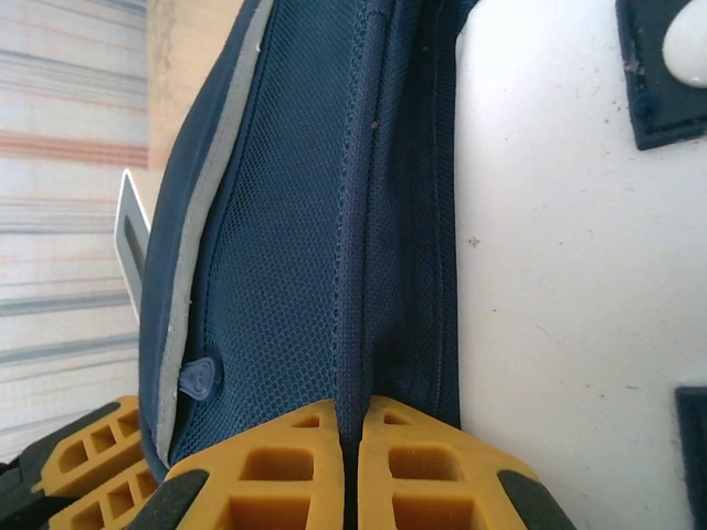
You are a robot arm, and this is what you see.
[request] Need the closer of the point at x=208, y=36 and the point at x=34, y=474 to the camera.
[reply] the point at x=34, y=474
[request] What's the depth of the point at x=81, y=195 in this frame?
[reply] 0.620 meters
[request] How far from the point at x=86, y=120 is the point at x=340, y=405?
[reply] 0.685 meters
[request] I want to know how far the point at x=34, y=474 is from the point at x=81, y=195.
[reply] 0.549 meters
[request] What's the camera depth reading for the point at x=171, y=63?
[reply] 0.539 meters
[request] Please estimate how far the point at x=171, y=63 lies from the point at x=429, y=321.
[reply] 0.558 meters
